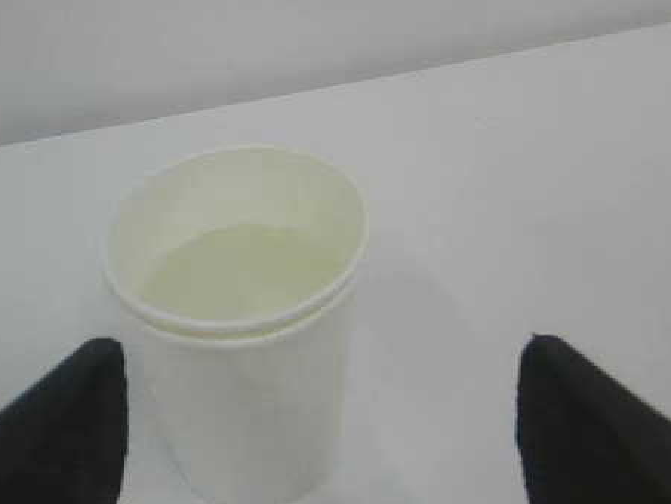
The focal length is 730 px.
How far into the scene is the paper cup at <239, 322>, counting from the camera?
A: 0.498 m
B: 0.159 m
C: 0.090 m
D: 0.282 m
B: 0.159 m
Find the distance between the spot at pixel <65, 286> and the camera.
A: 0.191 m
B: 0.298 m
B: 0.298 m
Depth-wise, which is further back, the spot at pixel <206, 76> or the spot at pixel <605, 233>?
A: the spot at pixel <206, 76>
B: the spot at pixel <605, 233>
A: the spot at pixel <206, 76>
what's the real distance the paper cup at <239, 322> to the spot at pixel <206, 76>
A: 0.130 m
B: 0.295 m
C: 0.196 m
B: 0.295 m
